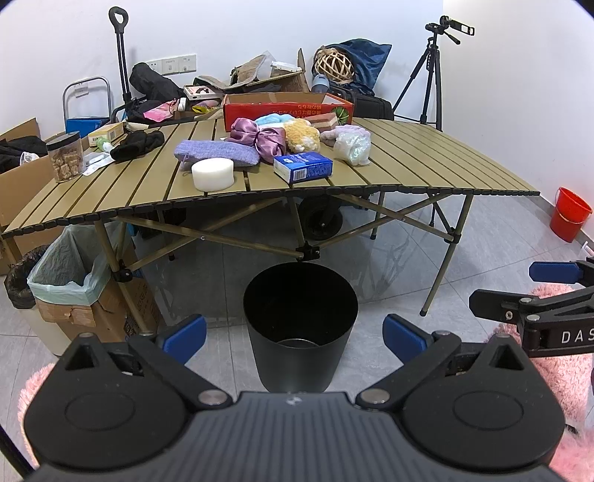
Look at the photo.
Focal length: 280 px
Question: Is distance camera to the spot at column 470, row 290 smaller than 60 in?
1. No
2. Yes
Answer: 2. Yes

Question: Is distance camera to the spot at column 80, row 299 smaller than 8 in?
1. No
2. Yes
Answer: 1. No

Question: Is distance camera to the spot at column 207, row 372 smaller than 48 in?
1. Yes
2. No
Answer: 1. Yes

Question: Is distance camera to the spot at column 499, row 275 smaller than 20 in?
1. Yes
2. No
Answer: 2. No

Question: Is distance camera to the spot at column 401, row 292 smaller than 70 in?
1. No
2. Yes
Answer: 2. Yes

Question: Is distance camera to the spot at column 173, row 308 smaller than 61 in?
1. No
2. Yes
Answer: 2. Yes

